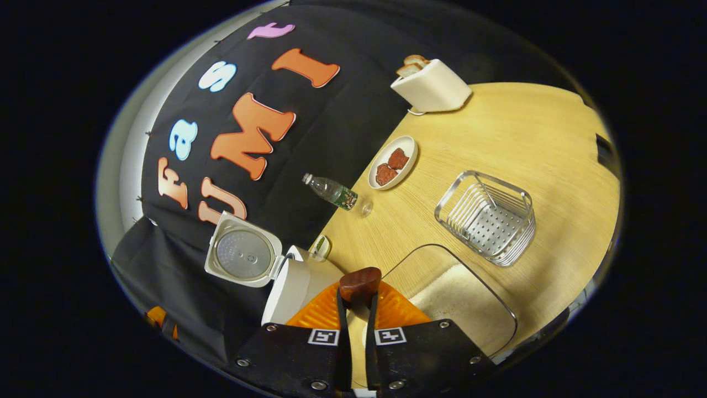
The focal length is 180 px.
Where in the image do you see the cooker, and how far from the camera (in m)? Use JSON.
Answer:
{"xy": [295, 287], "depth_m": 0.269}

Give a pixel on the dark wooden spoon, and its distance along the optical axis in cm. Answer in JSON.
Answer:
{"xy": [360, 283], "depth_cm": 10.4}

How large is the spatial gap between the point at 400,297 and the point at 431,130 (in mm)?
506

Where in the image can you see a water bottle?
(334, 192)

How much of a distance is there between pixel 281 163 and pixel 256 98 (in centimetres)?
36.8

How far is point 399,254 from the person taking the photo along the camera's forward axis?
33.8 cm

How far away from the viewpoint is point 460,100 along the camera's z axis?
32.4 centimetres

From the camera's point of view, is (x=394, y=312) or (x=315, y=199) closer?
(x=394, y=312)

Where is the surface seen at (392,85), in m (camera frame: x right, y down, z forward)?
(0.115, -0.413, 0.429)

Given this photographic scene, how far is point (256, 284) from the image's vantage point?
1.513ft

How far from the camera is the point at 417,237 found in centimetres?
32.1

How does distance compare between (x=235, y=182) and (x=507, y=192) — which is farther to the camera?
(x=235, y=182)

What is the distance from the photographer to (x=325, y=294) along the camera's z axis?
10.8 centimetres

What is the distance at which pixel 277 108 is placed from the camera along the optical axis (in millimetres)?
592

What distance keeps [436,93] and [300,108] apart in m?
0.53

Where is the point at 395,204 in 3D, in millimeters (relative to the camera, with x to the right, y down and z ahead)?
(102, 4, 440)

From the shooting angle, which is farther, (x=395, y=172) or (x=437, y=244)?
(x=395, y=172)

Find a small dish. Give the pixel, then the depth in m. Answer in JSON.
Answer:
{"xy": [321, 246], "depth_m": 0.712}

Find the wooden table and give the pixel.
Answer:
[513,138]

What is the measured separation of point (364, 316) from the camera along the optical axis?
106 millimetres

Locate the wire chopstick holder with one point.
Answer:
[485, 219]

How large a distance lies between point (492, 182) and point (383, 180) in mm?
336

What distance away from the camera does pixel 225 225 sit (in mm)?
416
